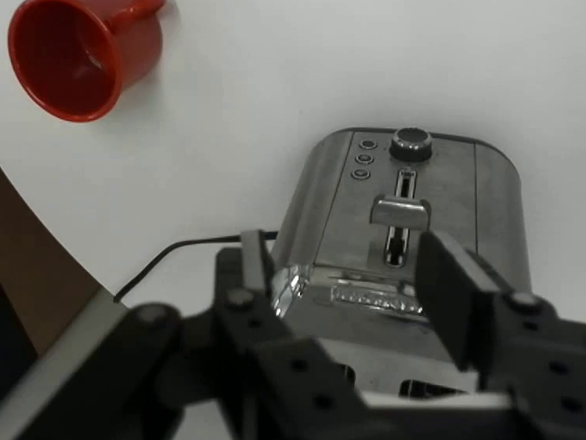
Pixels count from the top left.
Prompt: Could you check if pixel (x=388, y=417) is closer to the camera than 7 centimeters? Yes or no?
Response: No

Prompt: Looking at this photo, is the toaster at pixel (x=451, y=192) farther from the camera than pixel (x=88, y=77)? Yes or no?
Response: No

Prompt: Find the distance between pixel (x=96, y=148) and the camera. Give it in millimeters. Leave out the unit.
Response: 527

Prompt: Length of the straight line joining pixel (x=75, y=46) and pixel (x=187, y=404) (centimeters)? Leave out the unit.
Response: 40.7

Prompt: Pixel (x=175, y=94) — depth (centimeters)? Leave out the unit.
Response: 47.6

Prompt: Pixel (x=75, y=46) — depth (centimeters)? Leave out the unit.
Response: 44.8

